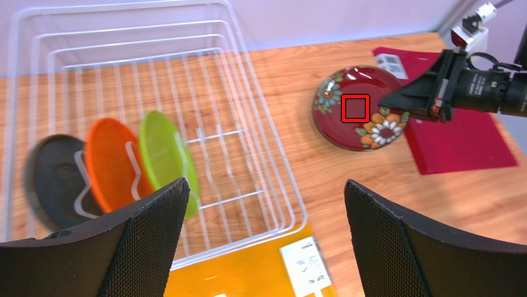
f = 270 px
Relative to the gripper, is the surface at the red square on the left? No
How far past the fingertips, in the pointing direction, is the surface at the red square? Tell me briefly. 29.9 centimetres more.
